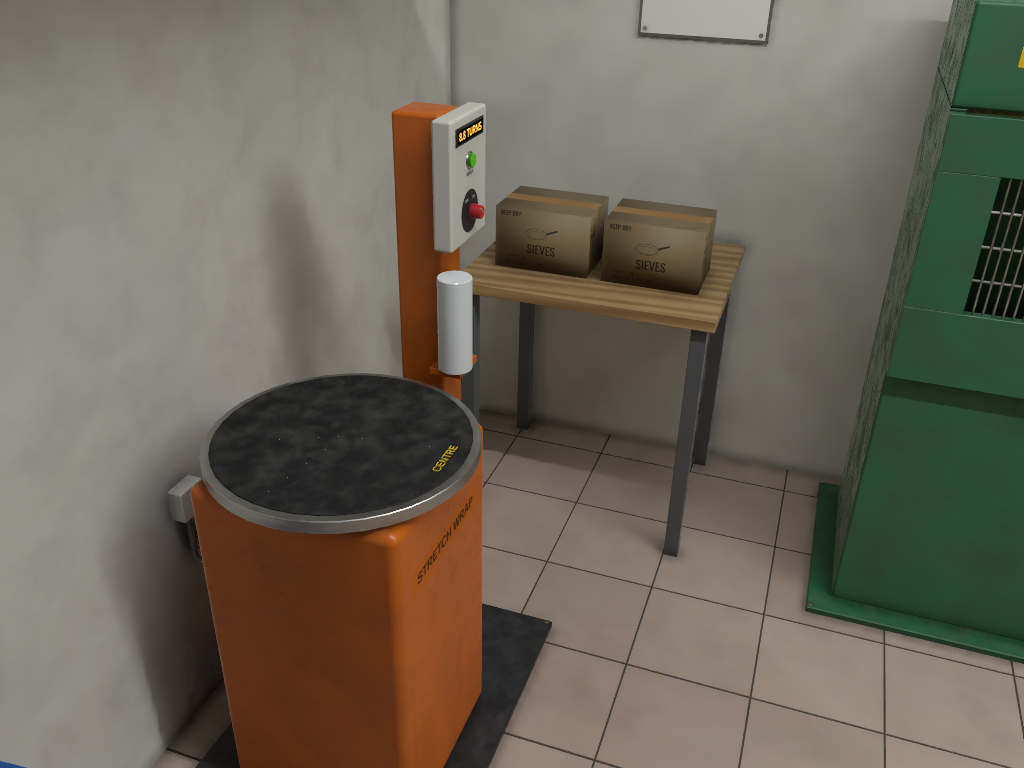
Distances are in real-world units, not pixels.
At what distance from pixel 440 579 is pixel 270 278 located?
2.678 ft

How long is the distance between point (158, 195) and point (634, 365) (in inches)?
68.76

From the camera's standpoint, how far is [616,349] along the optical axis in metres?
3.029

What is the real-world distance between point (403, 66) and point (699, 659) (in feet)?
5.707

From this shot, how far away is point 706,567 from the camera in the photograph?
2573 mm

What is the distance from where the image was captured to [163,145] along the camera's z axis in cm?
165.6

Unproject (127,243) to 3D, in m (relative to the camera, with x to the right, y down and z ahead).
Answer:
(-0.678, -0.248, 1.614)

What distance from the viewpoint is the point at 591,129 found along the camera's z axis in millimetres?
2726

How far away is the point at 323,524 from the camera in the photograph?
1442mm

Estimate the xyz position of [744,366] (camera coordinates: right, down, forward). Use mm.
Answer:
(738, -56, 2902)

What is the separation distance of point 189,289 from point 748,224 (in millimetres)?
1630

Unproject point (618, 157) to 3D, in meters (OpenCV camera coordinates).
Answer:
(0.319, -0.678, 2.737)

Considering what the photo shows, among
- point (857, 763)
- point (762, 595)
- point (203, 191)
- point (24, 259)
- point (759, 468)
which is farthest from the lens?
point (759, 468)

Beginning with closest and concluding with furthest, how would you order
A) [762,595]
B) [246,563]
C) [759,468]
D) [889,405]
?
1. [246,563]
2. [889,405]
3. [762,595]
4. [759,468]

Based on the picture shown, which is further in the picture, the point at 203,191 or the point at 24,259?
the point at 203,191

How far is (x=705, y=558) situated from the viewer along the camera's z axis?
8.555ft

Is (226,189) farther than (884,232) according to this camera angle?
No

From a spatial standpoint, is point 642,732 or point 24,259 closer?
point 24,259

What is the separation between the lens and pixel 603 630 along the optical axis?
7.702 ft

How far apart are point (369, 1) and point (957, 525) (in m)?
1.932

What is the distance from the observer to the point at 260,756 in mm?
1854

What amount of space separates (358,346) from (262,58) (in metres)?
0.867

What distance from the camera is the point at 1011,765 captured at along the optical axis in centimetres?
200.9
